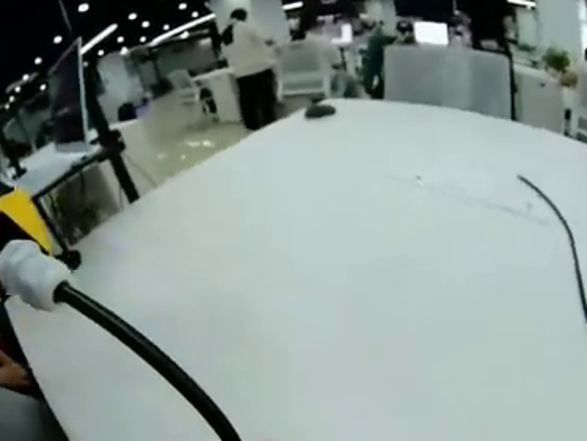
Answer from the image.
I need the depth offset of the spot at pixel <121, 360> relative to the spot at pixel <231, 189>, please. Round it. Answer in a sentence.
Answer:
I'd say -32 centimetres.
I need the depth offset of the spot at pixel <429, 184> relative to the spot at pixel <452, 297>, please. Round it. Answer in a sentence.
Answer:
I'd say 22 centimetres.
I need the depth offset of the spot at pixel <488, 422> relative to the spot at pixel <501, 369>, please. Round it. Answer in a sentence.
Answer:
I'd say -4 centimetres.
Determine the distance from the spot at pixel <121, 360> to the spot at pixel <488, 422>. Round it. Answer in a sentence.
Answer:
I get 36 centimetres.
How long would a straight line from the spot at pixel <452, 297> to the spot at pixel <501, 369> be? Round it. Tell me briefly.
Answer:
Estimated: 10 centimetres.
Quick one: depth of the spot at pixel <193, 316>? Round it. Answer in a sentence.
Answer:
It's 34 centimetres away.
